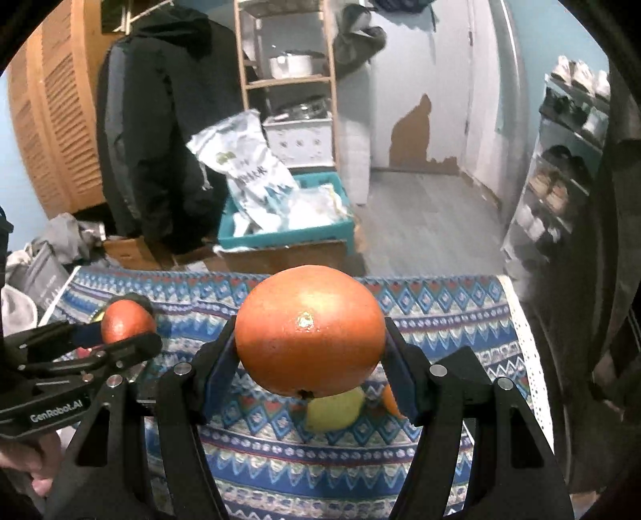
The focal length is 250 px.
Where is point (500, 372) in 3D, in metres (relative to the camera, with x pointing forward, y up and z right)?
(0.269, -0.178, 0.298)

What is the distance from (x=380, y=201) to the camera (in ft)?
4.368

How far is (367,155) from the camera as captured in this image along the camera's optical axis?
110.0 centimetres

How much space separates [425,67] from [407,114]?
14.45 inches

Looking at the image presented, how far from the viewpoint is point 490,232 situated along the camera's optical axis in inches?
42.38

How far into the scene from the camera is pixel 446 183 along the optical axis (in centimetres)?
147.1

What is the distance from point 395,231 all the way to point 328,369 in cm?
113.8

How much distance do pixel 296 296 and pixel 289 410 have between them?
0.289 metres

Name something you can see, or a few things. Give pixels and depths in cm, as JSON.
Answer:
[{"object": "yellow fruit", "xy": [334, 408], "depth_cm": 24.5}]

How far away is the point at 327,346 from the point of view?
3.02 inches

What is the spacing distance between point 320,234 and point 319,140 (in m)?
0.345

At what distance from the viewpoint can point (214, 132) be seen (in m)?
0.549

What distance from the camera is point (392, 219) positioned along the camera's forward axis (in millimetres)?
1200

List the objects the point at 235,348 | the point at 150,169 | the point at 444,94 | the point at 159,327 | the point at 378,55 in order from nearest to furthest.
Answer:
1. the point at 235,348
2. the point at 159,327
3. the point at 150,169
4. the point at 378,55
5. the point at 444,94

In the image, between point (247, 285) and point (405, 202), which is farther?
point (405, 202)

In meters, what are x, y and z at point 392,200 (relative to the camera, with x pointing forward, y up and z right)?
(1.328, 0.332, 0.466)

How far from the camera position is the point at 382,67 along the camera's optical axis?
44.18 inches

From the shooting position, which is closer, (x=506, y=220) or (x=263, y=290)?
(x=263, y=290)
